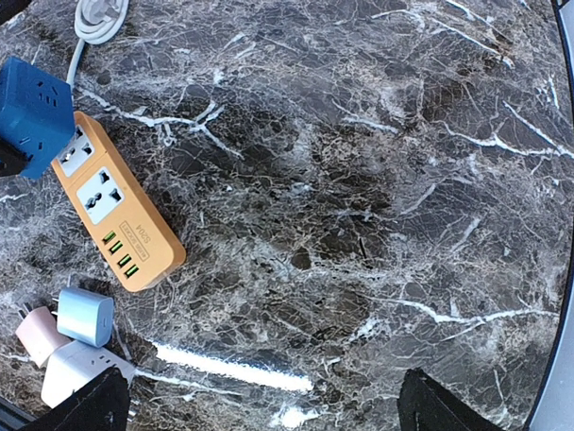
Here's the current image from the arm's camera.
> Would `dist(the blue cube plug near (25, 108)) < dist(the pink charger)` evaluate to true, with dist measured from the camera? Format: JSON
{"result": "yes"}
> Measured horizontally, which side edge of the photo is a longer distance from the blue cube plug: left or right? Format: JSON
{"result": "right"}
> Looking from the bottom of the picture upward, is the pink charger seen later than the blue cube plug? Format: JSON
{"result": "no"}
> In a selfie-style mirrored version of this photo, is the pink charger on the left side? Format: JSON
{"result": "no"}
